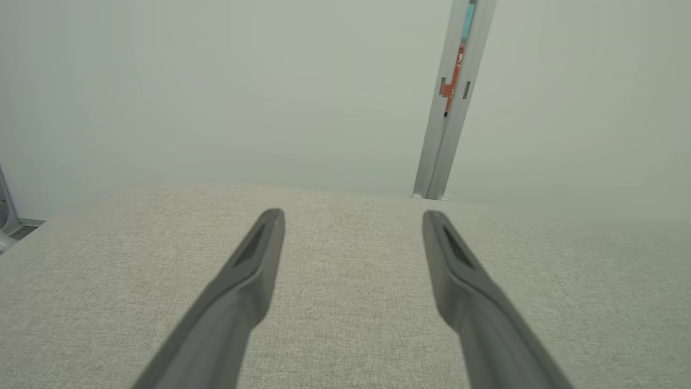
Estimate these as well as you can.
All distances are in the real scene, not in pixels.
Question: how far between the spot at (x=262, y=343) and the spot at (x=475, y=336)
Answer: The spot at (x=262, y=343) and the spot at (x=475, y=336) are 20.9 centimeters apart.

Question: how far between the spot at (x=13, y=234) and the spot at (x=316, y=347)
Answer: The spot at (x=13, y=234) and the spot at (x=316, y=347) are 101.5 centimeters apart.

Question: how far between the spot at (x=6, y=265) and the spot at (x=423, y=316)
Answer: The spot at (x=6, y=265) and the spot at (x=423, y=316) are 38.3 centimeters apart.

